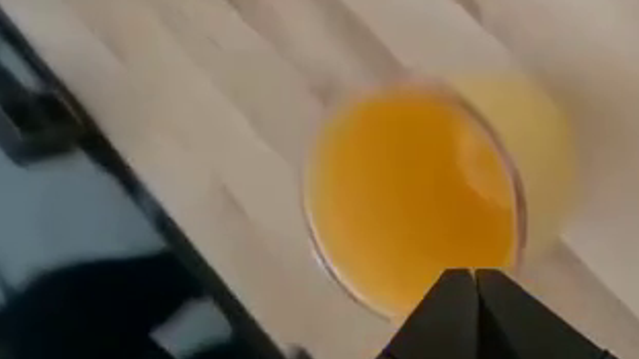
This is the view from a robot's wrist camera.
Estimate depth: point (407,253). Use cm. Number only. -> 26
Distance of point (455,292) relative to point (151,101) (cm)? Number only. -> 38
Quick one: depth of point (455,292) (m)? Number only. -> 0.09
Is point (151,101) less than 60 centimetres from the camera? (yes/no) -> yes
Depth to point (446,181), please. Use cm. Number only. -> 31
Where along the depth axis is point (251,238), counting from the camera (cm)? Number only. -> 42
